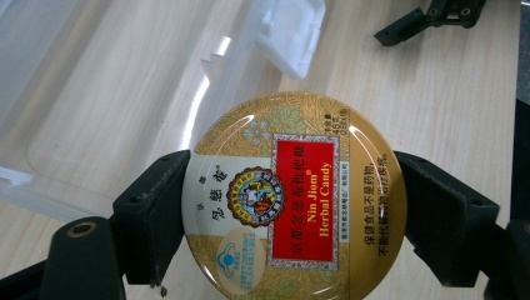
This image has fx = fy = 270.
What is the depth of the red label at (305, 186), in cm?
8.1
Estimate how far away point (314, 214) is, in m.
0.080
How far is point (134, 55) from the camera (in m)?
0.260
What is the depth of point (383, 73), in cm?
25.3
